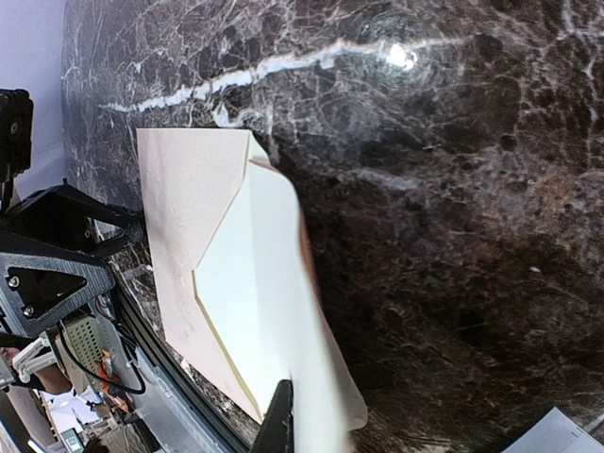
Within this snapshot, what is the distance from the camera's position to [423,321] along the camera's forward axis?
0.08m

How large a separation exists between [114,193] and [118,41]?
122 mm

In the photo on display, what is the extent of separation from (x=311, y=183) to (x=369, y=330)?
0.05 meters

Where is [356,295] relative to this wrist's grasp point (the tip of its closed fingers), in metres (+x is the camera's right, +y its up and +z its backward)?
(0.018, 0.031, 0.000)

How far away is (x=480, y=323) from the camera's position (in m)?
0.07

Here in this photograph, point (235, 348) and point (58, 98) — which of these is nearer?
point (235, 348)

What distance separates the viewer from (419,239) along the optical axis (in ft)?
0.25

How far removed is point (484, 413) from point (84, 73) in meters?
0.39

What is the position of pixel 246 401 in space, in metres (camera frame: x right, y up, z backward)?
(-0.027, -0.100, -0.166)

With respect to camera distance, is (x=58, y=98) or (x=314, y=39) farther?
(x=58, y=98)

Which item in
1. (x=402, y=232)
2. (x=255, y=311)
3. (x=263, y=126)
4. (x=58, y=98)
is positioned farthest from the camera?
(x=58, y=98)

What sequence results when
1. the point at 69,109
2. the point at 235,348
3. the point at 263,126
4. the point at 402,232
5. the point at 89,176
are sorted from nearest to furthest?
the point at 402,232
the point at 263,126
the point at 235,348
the point at 89,176
the point at 69,109

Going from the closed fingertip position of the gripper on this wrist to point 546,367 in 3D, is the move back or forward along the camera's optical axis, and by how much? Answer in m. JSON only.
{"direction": "back", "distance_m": 0.037}

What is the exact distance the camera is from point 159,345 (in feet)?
0.86

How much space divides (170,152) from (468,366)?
15.3 cm

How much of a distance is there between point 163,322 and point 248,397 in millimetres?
100

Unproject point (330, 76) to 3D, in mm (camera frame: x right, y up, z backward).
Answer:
(10, 40, -80)

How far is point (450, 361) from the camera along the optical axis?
76 mm

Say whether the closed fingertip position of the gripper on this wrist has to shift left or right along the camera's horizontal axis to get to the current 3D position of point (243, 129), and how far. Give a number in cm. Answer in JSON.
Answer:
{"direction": "left", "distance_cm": 1.8}

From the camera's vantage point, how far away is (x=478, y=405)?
72 mm

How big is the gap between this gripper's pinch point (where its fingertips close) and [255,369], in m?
0.06

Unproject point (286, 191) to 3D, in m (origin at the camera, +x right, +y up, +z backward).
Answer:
(-0.002, 0.011, -0.100)

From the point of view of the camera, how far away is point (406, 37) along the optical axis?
0.06m

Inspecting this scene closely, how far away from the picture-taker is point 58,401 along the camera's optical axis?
2.63 meters

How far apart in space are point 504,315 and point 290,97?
0.273ft

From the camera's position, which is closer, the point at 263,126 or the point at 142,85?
the point at 263,126

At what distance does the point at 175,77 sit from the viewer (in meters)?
0.13
